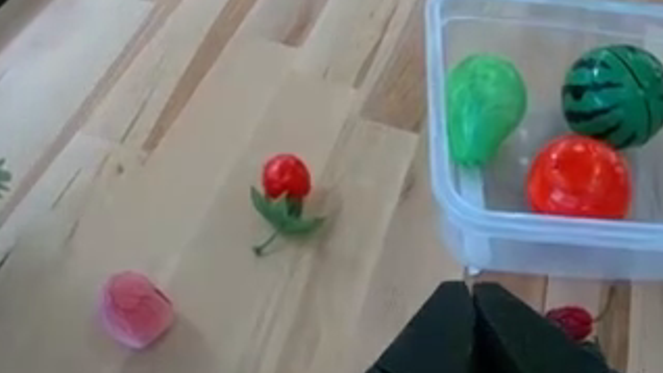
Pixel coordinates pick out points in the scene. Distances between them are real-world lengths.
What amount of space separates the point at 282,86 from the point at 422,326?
0.343 m

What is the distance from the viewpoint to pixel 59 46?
0.428m

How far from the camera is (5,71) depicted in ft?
1.355

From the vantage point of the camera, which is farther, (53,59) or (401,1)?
(401,1)

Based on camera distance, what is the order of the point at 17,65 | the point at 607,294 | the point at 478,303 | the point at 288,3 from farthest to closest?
the point at 288,3
the point at 17,65
the point at 607,294
the point at 478,303

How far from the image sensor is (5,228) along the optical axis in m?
0.346

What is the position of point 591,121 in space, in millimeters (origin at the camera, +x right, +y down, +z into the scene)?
(140, -35, 351)

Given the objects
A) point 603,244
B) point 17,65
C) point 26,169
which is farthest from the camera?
point 17,65

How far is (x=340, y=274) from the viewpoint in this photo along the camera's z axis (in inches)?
13.23

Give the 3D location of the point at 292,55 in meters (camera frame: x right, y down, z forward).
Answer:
(-0.023, -0.083, 0.435)

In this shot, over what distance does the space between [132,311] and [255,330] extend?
5.4 centimetres

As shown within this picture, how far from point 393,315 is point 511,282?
65 millimetres

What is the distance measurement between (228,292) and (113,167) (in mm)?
99

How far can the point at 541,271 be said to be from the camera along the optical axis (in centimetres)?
33.9

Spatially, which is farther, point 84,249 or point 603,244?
point 84,249

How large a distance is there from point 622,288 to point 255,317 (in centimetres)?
18.7

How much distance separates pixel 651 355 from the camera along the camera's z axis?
1.021 ft

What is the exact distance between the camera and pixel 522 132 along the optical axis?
39.8 centimetres

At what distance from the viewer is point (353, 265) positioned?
339 millimetres

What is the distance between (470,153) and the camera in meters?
0.353

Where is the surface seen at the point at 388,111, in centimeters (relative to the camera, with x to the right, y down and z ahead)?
(3.6, -4.5, 40.8)

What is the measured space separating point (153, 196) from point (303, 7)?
0.180 meters

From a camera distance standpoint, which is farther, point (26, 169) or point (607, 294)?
point (26, 169)
